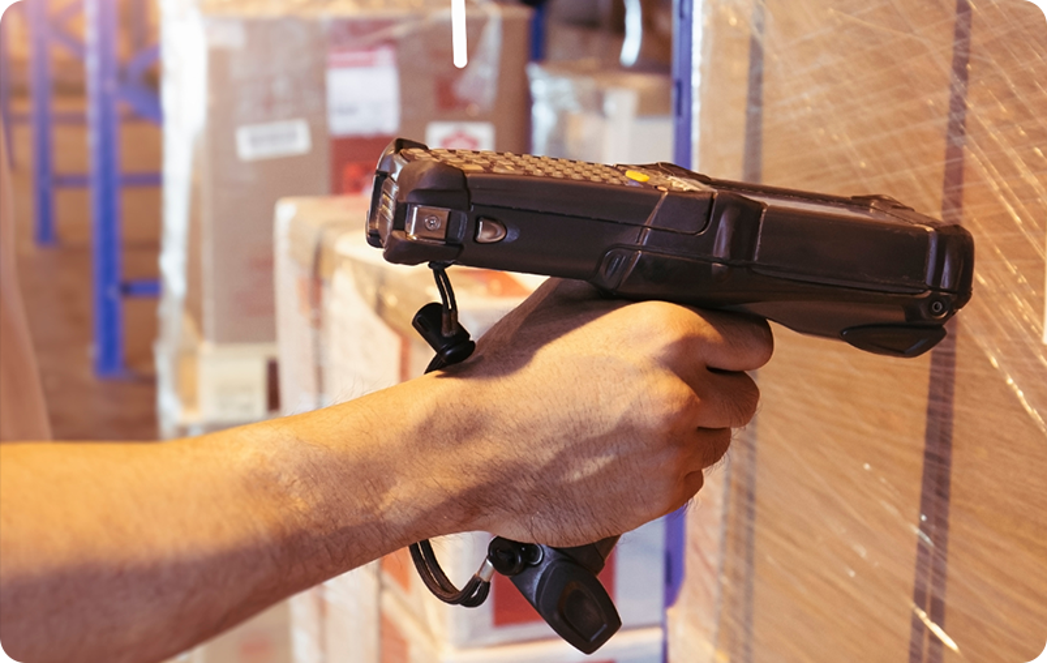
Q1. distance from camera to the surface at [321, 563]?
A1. About 92.1 centimetres.

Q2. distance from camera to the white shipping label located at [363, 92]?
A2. About 236.8 centimetres.

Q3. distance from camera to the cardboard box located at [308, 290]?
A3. About 174.8 centimetres.

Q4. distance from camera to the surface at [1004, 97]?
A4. About 92.9 centimetres.

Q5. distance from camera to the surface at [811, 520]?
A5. About 109.6 centimetres.

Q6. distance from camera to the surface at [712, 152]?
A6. About 119.9 centimetres.

